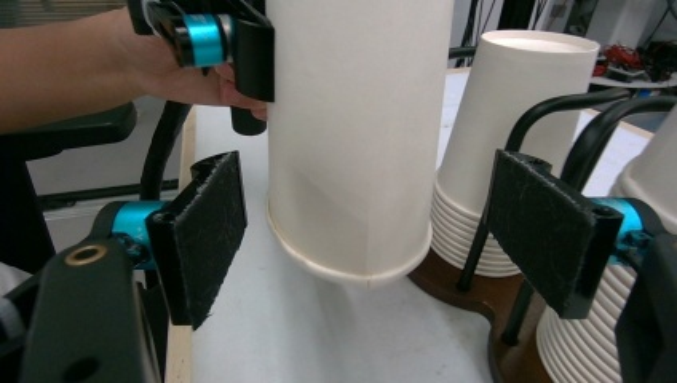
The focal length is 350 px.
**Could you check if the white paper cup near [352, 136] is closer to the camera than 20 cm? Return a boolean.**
true

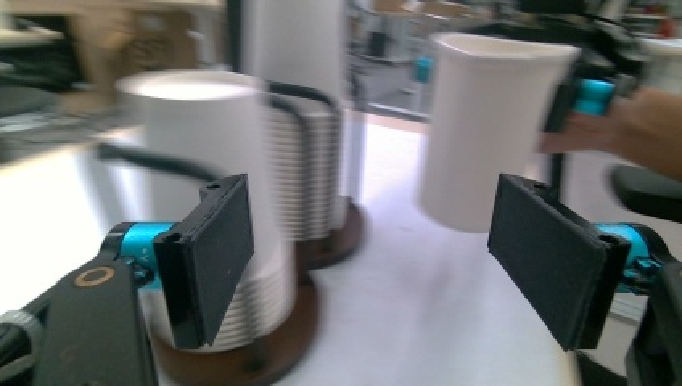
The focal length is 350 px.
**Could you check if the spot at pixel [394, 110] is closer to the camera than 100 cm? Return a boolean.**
false

